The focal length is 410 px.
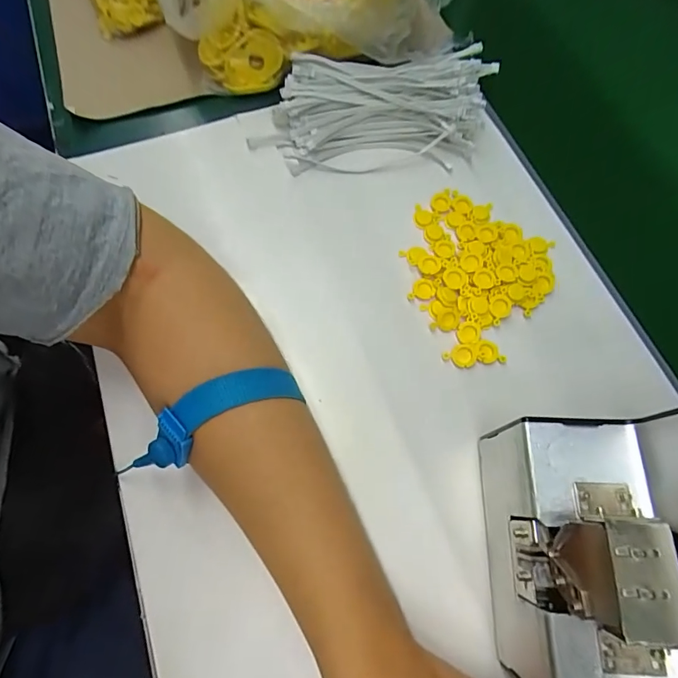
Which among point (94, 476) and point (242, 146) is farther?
point (242, 146)

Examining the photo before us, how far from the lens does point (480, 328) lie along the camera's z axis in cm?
30.7

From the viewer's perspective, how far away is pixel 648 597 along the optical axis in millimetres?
162

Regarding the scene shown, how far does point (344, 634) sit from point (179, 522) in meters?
0.124

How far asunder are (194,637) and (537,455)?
0.219m

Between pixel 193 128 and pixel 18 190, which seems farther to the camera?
pixel 193 128

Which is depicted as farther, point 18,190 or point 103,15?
point 103,15

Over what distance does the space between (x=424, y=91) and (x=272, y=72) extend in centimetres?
13.5

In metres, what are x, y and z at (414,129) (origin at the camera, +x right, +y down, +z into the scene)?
(0.066, -0.182, 0.360)

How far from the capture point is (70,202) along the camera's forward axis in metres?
0.206

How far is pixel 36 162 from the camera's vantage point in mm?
201

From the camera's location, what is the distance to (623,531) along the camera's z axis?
0.169 m

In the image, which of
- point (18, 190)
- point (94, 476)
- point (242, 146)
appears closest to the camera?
point (18, 190)

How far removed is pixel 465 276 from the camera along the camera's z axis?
1.046ft

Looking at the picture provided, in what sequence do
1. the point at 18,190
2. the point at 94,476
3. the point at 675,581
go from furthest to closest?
the point at 94,476, the point at 18,190, the point at 675,581

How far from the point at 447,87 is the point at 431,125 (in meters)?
0.033

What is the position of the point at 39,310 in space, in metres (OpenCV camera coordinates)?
(-0.153, -0.014, 0.211)

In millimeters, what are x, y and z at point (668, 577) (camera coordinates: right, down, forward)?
(130, 94, 163)

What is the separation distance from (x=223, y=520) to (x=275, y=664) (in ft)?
0.277

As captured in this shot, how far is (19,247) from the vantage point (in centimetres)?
19.3

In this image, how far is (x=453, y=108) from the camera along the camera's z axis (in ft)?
1.139

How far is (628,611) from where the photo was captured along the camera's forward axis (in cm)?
16.1
